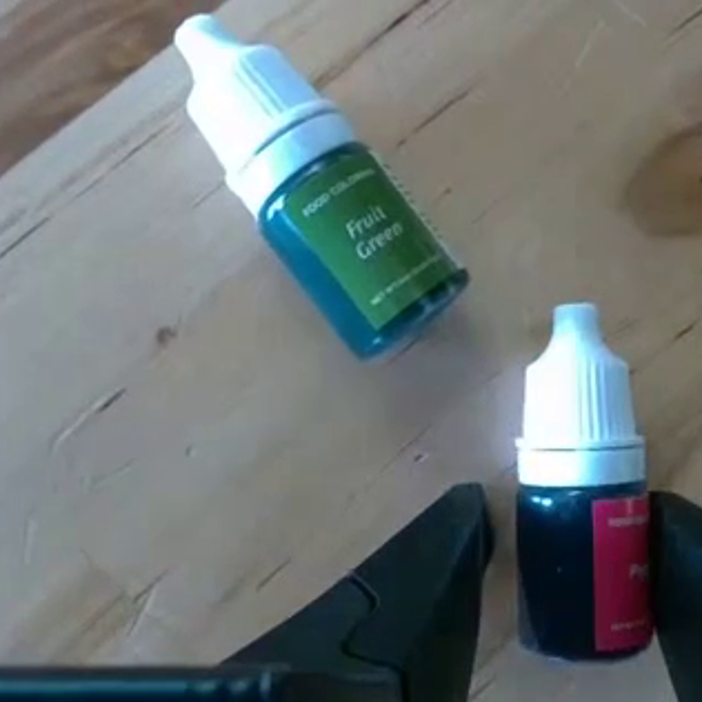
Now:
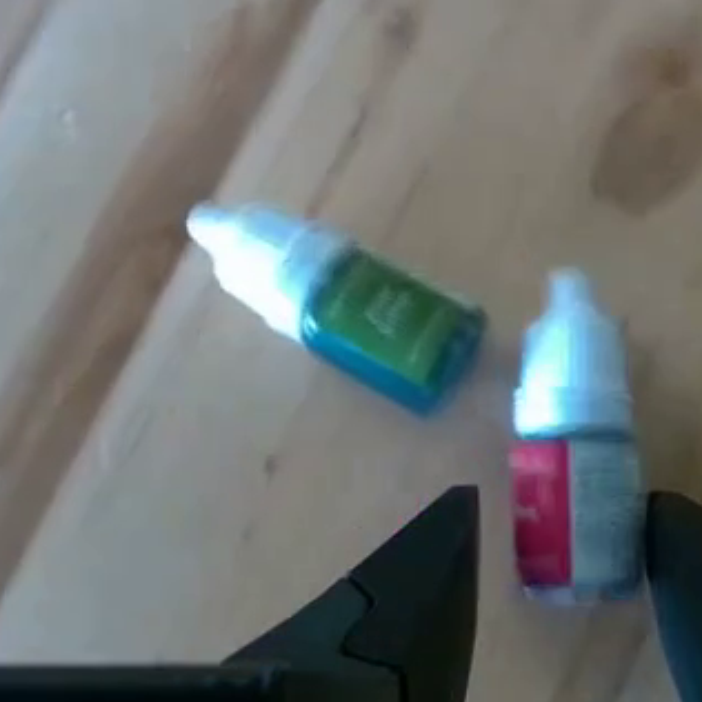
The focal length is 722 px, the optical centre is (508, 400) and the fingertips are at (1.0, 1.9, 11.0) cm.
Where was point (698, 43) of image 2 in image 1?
out of view
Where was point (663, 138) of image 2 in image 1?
out of view
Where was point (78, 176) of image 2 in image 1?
out of view
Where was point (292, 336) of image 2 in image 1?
[247, 206]
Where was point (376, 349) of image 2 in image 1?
[344, 271]
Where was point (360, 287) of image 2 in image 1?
[353, 196]
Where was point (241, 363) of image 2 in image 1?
[173, 208]
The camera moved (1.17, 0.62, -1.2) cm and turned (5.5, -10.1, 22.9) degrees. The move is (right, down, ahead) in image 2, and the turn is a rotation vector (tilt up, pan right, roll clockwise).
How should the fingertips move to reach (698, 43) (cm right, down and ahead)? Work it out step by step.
Match in image 1: out of view, so can't triangulate
Depth ≈ 12.9 cm
Right of the camera = (x - centre x) * depth / focal length = (698 - 508) * 12.9 / 722 = 3.4 cm
Down from the camera = (y - centre y) * depth / focal length = (43 - 400) * 12.9 / 722 = -6.4 cm
Offset = (right, down, depth) - fingertips = (3.4, -6.4, 12.9) - (1.0, 1.9, 11.0) = (2.4, -8.3, 1.9) cm
Is that point where the fingertips would close? no
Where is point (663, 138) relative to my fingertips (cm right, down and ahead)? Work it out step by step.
Match in image 1: out of view, so can't triangulate
Depth ≈ 12.6 cm
Right of the camera = (x - centre x) * depth / focal length = (663 - 508) * 12.6 / 722 = 2.7 cm
Down from the camera = (y - centre y) * depth / focal length = (138 - 400) * 12.6 / 722 = -4.6 cm
Offset = (right, down, depth) - fingertips = (2.7, -4.6, 12.6) - (1.0, 1.9, 11.0) = (1.7, -6.5, 1.6) cm
Is that point where the fingertips would close? no
